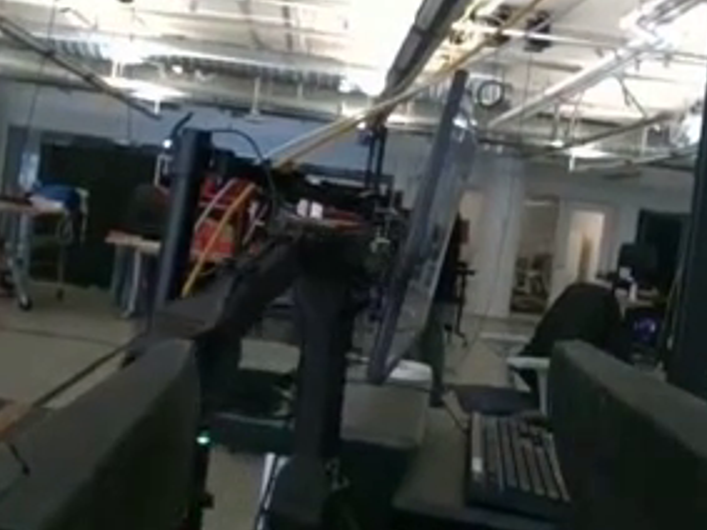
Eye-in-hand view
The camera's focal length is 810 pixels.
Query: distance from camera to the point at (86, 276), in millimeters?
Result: 5875 millimeters.
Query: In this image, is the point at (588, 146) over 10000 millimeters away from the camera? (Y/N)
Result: N.
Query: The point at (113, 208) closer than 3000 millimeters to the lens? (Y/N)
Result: N.
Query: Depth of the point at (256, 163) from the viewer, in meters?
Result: 1.385 meters.
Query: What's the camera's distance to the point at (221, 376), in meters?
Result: 0.629 meters.
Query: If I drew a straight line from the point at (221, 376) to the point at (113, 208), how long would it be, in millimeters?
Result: 5527 millimeters.
